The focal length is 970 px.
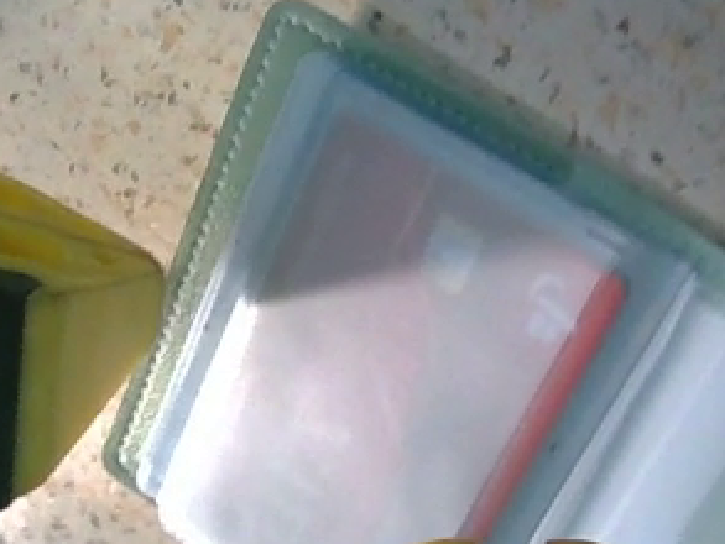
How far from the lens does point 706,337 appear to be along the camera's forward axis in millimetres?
135

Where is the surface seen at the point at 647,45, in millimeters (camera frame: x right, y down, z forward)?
(43, -34, 140)

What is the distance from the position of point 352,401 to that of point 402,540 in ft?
0.081

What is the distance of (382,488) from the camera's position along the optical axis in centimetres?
16.4

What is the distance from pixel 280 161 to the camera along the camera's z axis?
0.537 ft

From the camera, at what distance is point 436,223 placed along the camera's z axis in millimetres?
149

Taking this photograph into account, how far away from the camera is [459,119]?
156 mm

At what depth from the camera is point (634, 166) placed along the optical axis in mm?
144

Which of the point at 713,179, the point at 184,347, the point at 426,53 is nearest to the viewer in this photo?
the point at 713,179

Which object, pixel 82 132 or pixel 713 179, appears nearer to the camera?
pixel 713 179

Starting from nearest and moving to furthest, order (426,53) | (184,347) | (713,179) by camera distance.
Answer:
(713,179), (426,53), (184,347)

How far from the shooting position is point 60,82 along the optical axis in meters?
0.203

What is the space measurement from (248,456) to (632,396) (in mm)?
71

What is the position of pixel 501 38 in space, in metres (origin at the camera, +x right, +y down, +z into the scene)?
(0.022, -0.037, 0.152)

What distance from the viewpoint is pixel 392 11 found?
16.1 centimetres

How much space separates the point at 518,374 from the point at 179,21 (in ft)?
0.305

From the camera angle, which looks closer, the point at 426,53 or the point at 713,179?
the point at 713,179

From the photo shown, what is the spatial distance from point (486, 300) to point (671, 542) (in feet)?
0.152

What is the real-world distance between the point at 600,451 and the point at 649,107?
0.053 meters

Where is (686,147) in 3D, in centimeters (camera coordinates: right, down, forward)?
(4.8, -1.9, 13.9)

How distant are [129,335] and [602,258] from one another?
7.7cm

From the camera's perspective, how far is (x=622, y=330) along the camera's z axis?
0.456 feet
